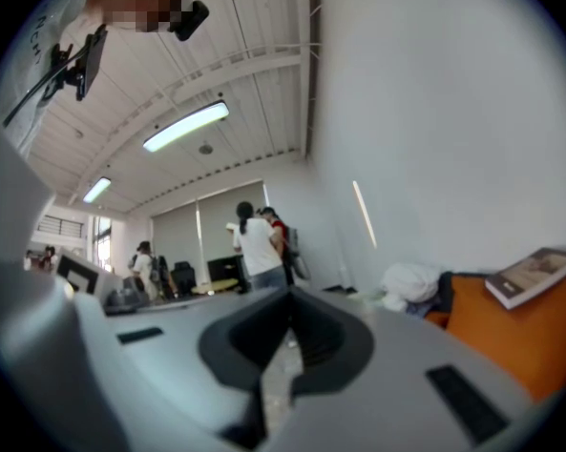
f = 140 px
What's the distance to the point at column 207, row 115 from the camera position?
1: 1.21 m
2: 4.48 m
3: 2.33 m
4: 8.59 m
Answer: 1
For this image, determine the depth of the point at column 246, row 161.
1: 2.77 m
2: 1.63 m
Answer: 1
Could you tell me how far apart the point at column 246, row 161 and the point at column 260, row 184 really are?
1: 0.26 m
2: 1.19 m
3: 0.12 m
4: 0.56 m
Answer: 4
